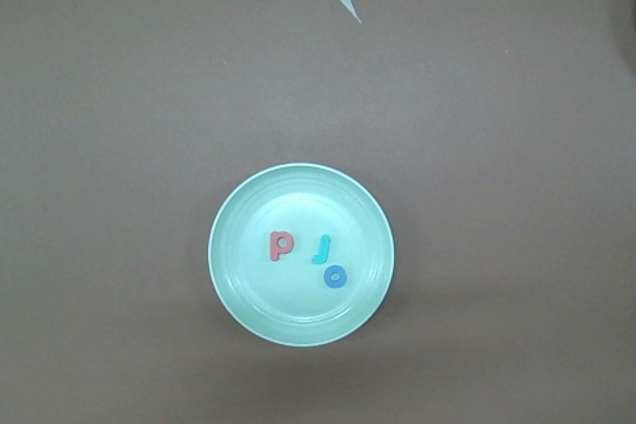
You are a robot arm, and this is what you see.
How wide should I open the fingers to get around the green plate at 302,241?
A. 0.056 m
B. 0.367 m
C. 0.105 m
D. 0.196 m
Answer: D.
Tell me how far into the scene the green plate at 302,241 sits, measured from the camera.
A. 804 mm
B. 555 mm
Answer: B.
